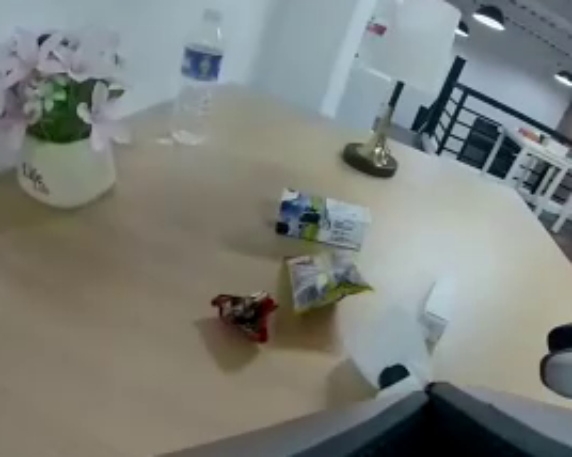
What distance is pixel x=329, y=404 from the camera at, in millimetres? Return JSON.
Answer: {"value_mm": 254}
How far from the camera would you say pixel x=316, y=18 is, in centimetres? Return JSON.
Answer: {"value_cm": 109.6}
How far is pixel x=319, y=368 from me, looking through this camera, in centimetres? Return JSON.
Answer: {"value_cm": 28.2}
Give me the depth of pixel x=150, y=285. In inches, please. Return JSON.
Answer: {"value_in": 13.1}
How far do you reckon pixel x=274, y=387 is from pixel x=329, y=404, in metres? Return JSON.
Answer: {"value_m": 0.048}
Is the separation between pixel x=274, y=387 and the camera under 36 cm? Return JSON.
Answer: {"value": true}
